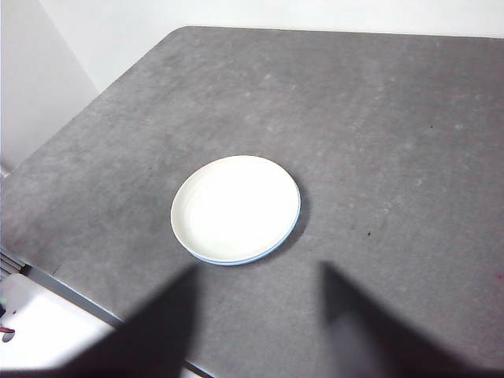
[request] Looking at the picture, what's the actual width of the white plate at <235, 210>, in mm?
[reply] ~198 mm
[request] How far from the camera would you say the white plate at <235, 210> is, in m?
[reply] ~0.572 m
